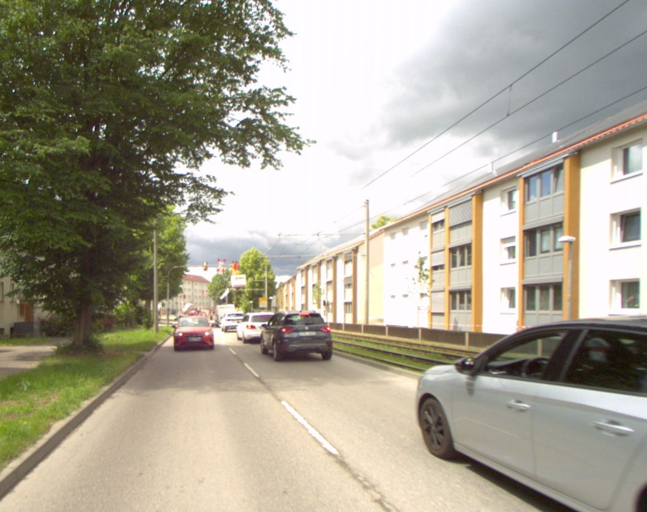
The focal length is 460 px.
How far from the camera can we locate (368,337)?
31549 mm

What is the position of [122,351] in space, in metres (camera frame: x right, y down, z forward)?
(-8.04, 3.76, 17.05)

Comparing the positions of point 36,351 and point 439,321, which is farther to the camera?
point 439,321

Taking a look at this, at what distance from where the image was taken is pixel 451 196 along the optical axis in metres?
40.6

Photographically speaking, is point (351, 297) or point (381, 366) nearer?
point (381, 366)

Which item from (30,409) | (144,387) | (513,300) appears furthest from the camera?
(513,300)

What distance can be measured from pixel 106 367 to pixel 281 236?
87.0 feet

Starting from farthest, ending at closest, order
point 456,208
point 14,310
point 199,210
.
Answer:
point 456,208
point 14,310
point 199,210

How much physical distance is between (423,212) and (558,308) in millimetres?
14797

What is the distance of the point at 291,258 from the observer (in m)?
36.8

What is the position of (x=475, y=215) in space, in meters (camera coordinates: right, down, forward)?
(8.03, -2.12, 30.76)

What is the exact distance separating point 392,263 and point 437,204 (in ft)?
20.2

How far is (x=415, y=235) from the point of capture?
39.1 metres

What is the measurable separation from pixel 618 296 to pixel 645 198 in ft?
12.5

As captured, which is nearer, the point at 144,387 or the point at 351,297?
the point at 144,387

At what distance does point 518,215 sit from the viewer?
92.6 ft

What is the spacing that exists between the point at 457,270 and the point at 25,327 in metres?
26.3

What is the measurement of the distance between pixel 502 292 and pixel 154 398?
24.0 meters

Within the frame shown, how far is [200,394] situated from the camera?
8989 mm

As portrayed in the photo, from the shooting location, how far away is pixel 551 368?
152 inches

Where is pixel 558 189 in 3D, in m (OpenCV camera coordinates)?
(9.84, -2.72, 25.28)

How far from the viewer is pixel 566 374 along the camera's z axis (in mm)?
3716

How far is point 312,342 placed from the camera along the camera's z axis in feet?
45.0
